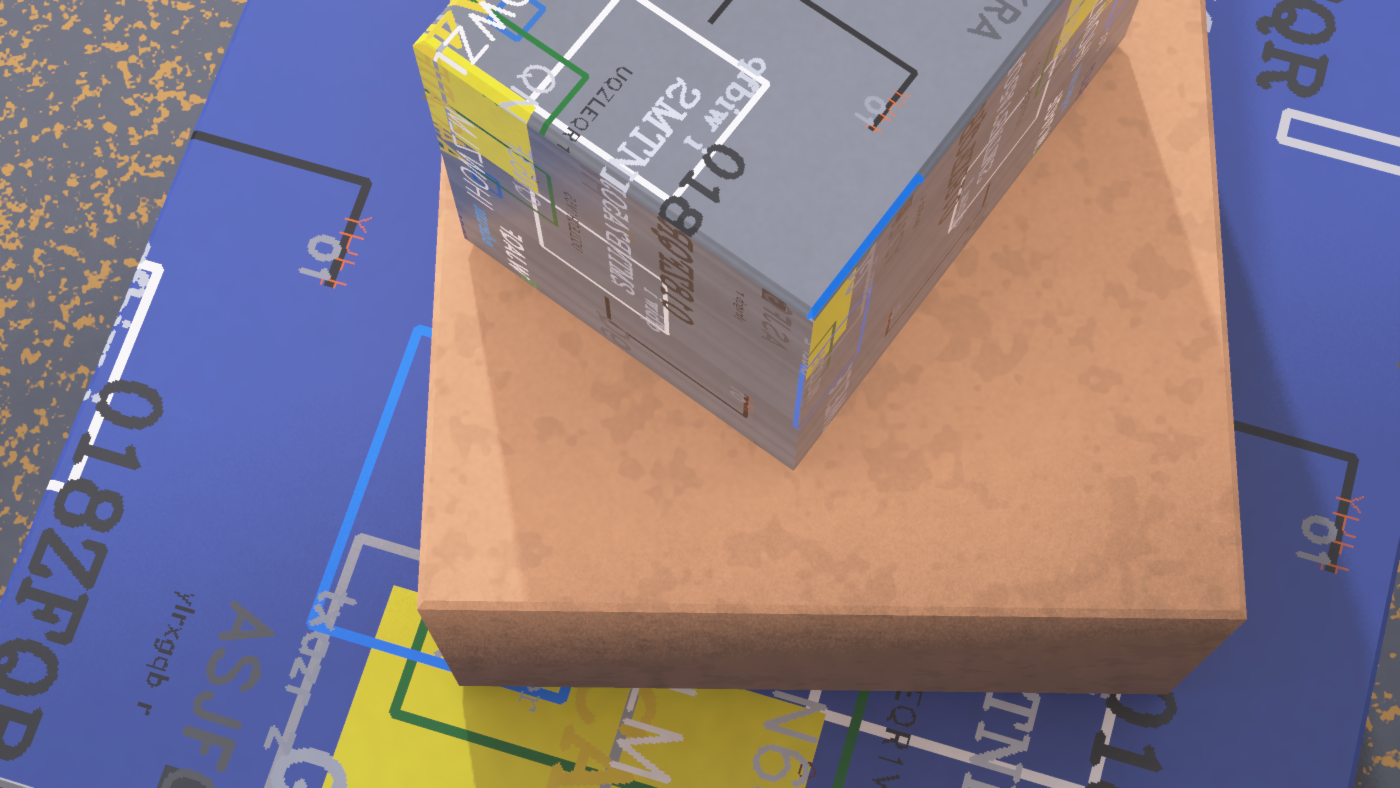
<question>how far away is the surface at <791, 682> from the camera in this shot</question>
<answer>0.268m.</answer>
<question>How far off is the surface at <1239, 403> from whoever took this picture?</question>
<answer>0.285m.</answer>
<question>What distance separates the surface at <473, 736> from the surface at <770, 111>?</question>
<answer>0.106m.</answer>
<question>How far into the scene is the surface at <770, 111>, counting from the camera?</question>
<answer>0.198m.</answer>
